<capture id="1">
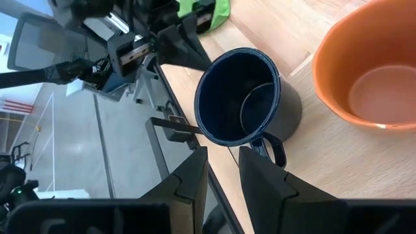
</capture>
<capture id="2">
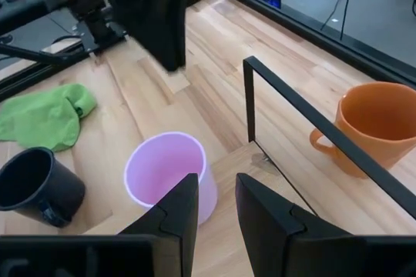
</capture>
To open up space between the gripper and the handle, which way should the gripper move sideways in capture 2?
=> left
